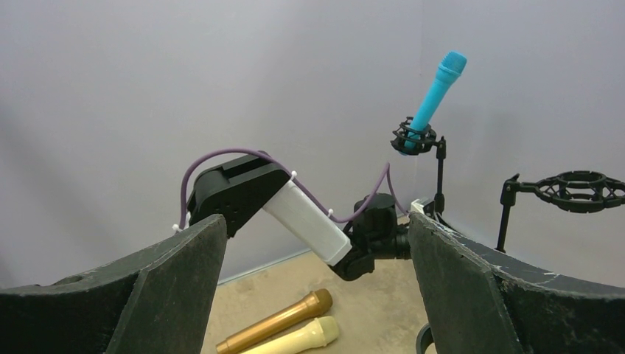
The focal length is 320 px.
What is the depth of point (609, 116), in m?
0.52
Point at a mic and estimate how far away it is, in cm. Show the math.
Location: (452, 64)
Edges: (419, 129), (458, 52)
Size in pixels = √((458 - 419)² + (129 - 52)²) = 86 px
True size ≈ 16.5 cm
Depth = focal length · true size / size in pixels = 320 · 16.5 / 86 = 61.4 cm
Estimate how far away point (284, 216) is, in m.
0.45
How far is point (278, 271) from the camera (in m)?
0.78
